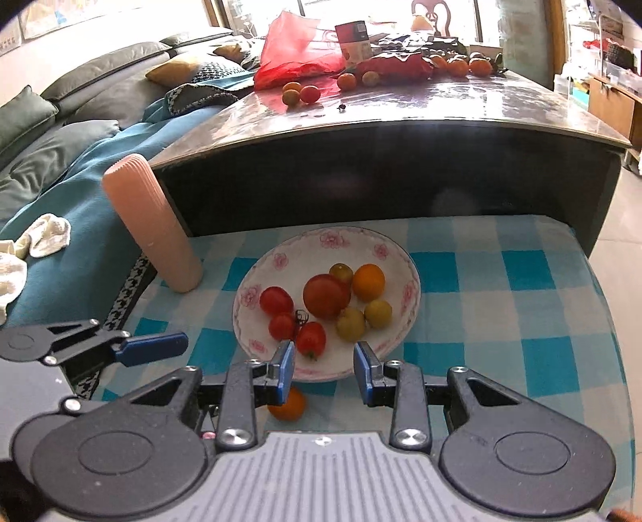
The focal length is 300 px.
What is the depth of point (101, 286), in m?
0.301
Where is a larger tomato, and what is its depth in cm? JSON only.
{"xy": [326, 296], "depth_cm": 25.9}
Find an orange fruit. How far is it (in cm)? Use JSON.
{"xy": [368, 282], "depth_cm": 26.9}
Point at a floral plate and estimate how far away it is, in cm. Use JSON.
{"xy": [257, 277], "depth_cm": 31.3}
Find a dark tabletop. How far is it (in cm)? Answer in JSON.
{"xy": [441, 109], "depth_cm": 25.6}
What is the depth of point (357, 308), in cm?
27.7
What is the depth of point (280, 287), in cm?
31.7
